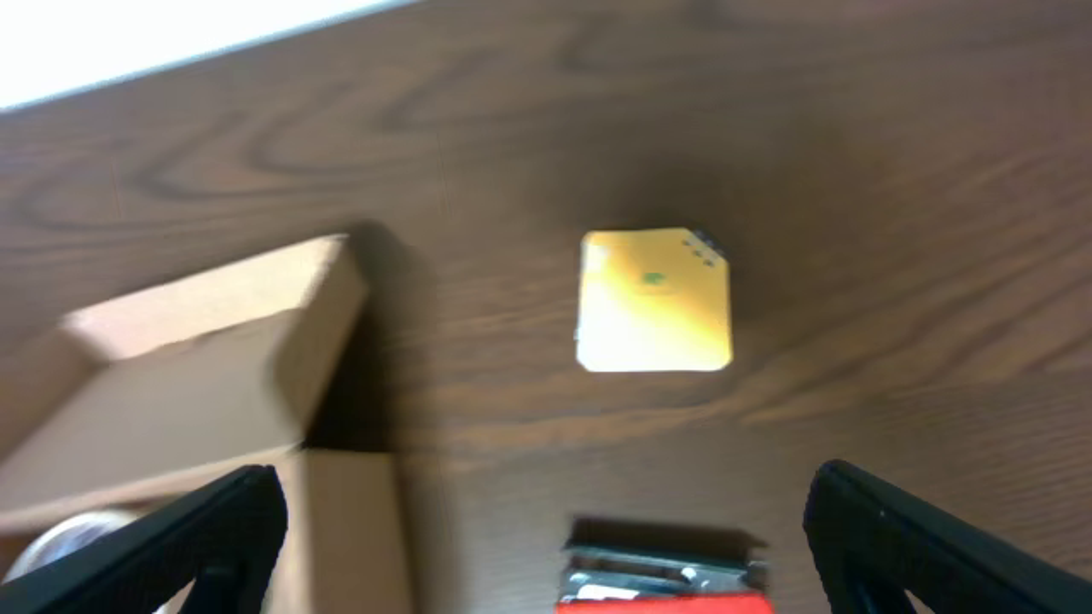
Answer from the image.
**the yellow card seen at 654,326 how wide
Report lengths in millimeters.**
Approximately 81 mm

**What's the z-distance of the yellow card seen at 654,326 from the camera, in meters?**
Approximately 0.308 m

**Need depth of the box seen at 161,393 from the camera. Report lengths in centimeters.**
Approximately 30.8 cm

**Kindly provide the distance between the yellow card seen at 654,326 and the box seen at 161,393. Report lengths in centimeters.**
Approximately 27.8 cm

